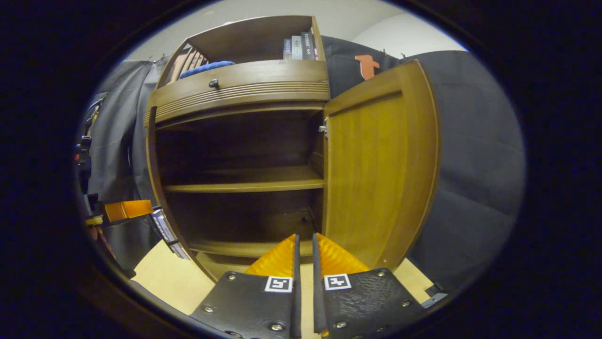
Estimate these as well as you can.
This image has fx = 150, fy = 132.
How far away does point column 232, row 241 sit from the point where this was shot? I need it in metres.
About 0.457m.

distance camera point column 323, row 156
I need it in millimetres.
About 369mm.

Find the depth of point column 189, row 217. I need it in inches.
About 18.3in.

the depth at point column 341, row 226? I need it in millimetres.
About 297mm.

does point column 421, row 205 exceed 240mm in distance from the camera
No.

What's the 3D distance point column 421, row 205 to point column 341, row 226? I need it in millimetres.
About 220mm.

